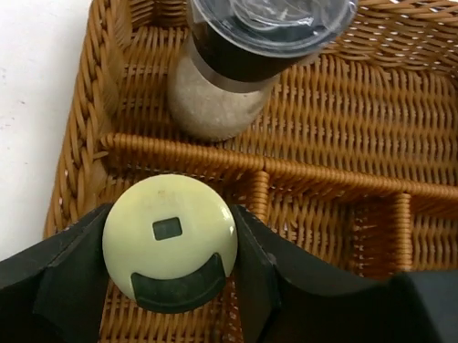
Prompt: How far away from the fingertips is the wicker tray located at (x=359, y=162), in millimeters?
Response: The wicker tray located at (x=359, y=162) sits 173 mm from the gripper's fingertips.

